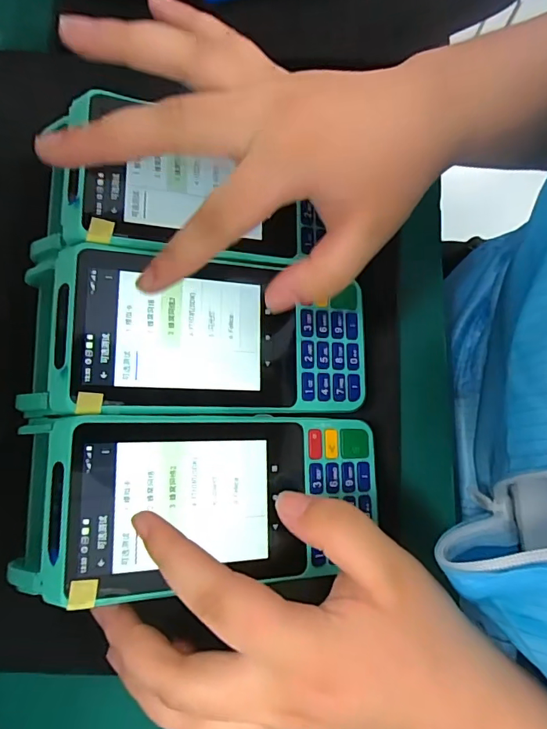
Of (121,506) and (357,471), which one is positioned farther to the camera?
(357,471)

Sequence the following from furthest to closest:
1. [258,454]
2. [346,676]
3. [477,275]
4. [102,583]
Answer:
[477,275] → [258,454] → [102,583] → [346,676]

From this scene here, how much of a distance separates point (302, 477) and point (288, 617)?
0.219ft

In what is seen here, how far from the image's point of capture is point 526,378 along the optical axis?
6.67 inches

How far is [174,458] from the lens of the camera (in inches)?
7.84

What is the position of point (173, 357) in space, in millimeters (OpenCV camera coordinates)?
(-45, -3, 208)

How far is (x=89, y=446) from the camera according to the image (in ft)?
0.618

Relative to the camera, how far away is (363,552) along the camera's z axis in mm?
165

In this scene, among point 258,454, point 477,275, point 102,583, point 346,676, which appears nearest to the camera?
point 346,676

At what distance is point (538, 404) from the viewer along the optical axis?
162mm

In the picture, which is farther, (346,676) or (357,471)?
(357,471)

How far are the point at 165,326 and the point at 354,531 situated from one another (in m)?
0.117

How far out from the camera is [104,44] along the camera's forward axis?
0.170m

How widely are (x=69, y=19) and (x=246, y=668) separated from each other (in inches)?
9.30

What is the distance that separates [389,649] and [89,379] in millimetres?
153

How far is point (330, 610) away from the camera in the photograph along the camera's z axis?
0.543ft

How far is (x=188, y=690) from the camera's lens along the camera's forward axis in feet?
0.535

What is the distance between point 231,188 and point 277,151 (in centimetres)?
2.2

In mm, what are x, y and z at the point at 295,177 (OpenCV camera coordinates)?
(9, -72, 177)

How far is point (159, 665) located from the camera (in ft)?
0.548

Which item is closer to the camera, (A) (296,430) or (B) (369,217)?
(B) (369,217)

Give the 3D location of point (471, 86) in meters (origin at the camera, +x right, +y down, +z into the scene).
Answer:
(0.087, -0.123, 0.204)

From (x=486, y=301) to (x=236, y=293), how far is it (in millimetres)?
191
